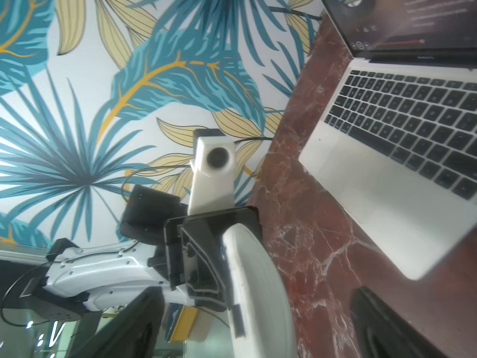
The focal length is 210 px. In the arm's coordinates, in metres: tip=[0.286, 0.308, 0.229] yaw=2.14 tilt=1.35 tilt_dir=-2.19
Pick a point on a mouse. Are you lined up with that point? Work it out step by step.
Mouse: at (256, 284)
Going straight down, the gripper lands at: (465, 326)
Gap right in the image: about -0.018 m
Gap up in the image: about 0.009 m
Image right, in the arm's axes = (cos(yaw), sin(yaw)) = (cos(2.14), sin(2.14)) = (-0.539, 0.842)
Image up, in the arm's axes = (-sin(yaw), cos(yaw)) = (-0.842, -0.539)
Move = gap right * image right + gap up * image up = -0.018 * (-0.539, 0.842) + 0.009 * (-0.842, -0.539) = (0.002, -0.020) m
New position = tip + move = (0.286, 0.308) + (0.002, -0.020) = (0.288, 0.288) m
Length of the move = sqrt(0.002^2 + (-0.020)^2) = 0.02010 m
Lined up (within 0.02 m)? 0.02010 >= 0.02, so no
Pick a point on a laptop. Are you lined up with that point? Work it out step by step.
Laptop: at (426, 142)
Going straight down, the gripper lands at: (465, 326)
Gap right in the image: about 0.053 m, ignoring height (the point only appears left of the landing spot because of the viewpoint)
Gap up in the image: about 0.167 m
Image right, in the arm's axes = (cos(yaw), sin(yaw)) = (cos(2.14), sin(2.14)) = (-0.539, 0.842)
Image up, in the arm's axes = (-sin(yaw), cos(yaw)) = (-0.842, -0.539)
Move = gap right * image right + gap up * image up = 0.053 * (-0.539, 0.842) + 0.167 * (-0.842, -0.539) = (-0.169, -0.045) m
New position = tip + move = (0.286, 0.308) + (-0.169, -0.045) = (0.117, 0.263) m
Length of the move = sqrt((-0.169)^2 + (-0.045)^2) = 0.175 m
Lined up (within 0.02 m)? 0.175 >= 0.02, so no
